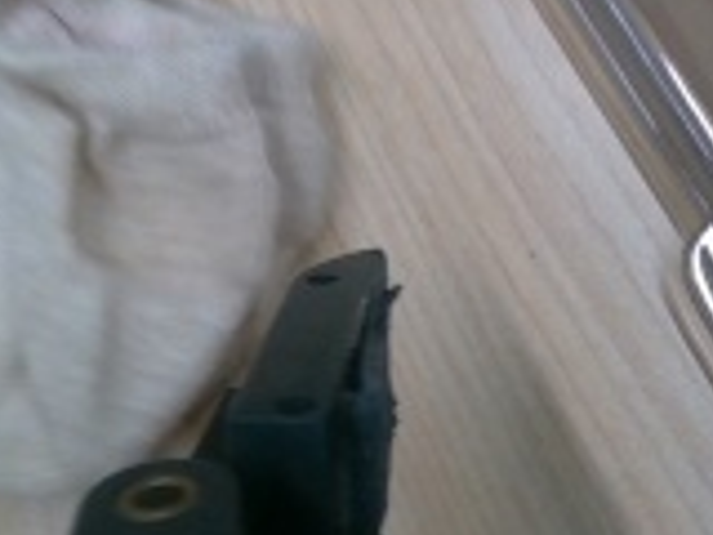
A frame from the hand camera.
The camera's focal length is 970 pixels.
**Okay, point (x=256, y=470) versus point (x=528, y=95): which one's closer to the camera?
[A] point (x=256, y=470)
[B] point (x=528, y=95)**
[A]

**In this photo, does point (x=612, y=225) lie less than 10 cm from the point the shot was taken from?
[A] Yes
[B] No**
[B]

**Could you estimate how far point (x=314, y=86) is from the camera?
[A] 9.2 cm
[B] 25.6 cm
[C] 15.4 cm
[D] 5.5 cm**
[C]

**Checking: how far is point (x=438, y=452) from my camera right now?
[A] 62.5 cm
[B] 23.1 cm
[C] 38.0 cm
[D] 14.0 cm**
[D]

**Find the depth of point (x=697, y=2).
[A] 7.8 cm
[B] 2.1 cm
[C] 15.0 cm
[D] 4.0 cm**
[C]

